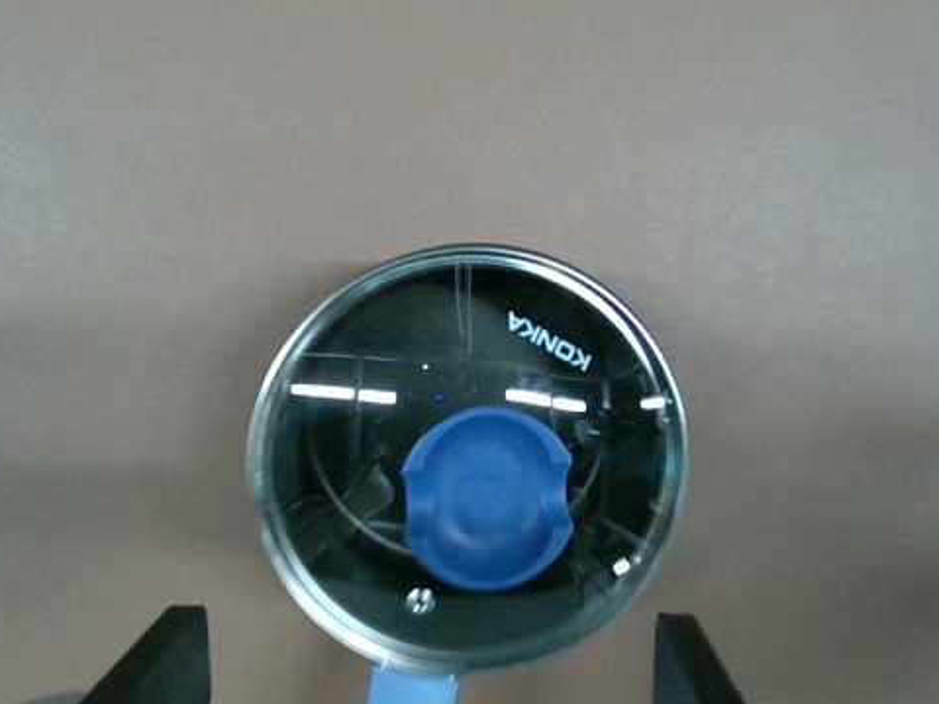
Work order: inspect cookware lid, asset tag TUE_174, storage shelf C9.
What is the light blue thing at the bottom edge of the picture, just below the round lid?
It looks like part of the pot's handle.
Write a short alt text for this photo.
A round pot with a clear lid and a blue knob sits on a plain brownish surface, seen from above.
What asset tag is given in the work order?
TUE_174
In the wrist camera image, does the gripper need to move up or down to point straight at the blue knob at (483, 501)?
up
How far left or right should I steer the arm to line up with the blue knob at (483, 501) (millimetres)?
right by 11 millimeters
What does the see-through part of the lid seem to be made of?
Glass or clear plastic
